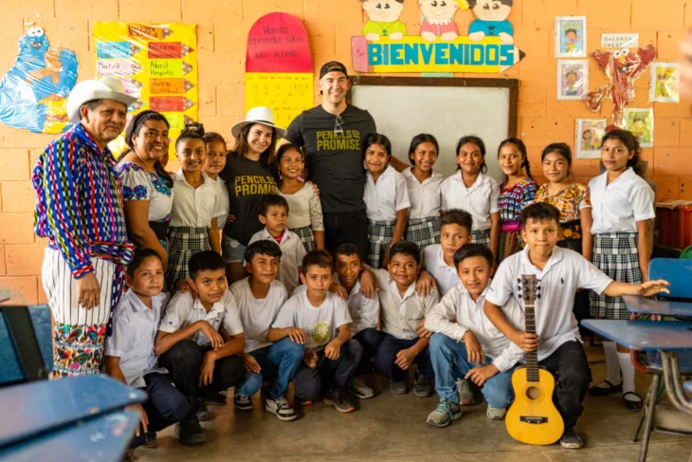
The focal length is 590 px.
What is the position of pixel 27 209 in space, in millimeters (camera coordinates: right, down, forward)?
(-2045, -140, 3826)

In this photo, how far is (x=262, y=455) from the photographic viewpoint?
2.47 meters

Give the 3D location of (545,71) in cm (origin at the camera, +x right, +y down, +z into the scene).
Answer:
(138, -110, 411)

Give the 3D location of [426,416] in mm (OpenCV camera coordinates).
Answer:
(387, 897, 2871)

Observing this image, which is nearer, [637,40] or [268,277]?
[268,277]

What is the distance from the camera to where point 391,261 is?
3.19m

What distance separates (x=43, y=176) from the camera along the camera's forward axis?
212 centimetres

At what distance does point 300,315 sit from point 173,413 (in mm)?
814

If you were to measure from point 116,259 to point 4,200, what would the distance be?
1.97 m

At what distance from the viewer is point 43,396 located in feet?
4.15

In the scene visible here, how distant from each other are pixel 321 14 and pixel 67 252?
2.50m

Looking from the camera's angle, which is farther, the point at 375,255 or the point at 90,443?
the point at 375,255

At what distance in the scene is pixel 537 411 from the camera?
254cm

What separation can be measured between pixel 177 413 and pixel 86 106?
1.29 m

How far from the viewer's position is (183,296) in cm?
274

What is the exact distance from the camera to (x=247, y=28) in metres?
3.89

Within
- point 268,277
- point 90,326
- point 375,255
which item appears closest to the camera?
point 90,326

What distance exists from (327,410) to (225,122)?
2.00 m

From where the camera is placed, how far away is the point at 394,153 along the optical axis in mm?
4129

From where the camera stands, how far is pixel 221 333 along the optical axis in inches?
113

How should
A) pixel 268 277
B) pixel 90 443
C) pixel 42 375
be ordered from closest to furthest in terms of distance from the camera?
pixel 90 443
pixel 42 375
pixel 268 277

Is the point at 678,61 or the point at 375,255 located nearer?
the point at 375,255

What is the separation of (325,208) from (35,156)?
1919 mm
